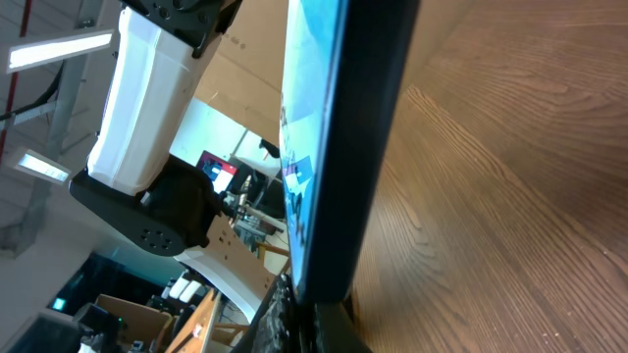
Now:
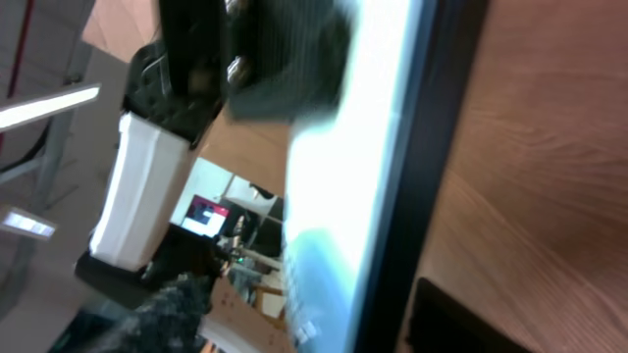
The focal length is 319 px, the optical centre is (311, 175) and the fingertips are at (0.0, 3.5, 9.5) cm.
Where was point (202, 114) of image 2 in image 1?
[207, 10]
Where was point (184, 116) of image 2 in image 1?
[188, 11]
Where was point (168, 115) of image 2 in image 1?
[171, 9]
